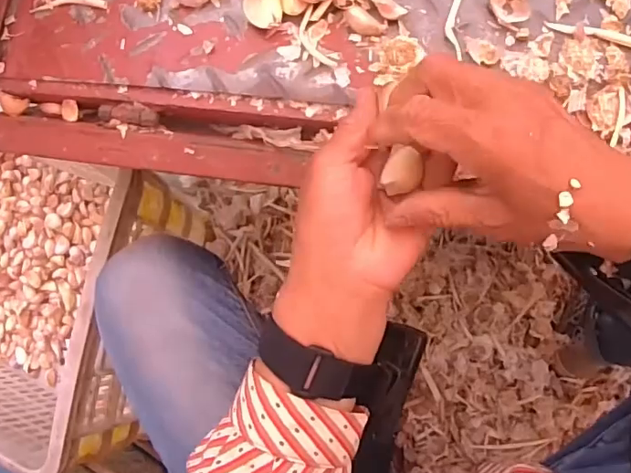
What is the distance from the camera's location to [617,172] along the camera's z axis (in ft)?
0.73

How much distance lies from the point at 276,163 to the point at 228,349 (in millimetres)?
151

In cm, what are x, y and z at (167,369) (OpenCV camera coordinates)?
(-11.4, 10.2, 41.0)

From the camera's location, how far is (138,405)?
431 mm

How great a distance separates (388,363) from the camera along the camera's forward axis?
30.5cm

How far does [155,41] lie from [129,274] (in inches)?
6.91

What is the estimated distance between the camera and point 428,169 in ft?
0.98

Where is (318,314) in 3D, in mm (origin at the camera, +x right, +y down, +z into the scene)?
(1, 39, 282)

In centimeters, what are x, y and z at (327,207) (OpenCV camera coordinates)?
(0.6, -1.4, 28.0)

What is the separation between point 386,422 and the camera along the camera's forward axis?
0.32m

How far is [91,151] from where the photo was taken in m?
0.37

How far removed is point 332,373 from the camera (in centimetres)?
28.1

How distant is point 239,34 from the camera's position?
36.4 centimetres

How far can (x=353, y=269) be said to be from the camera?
0.920ft
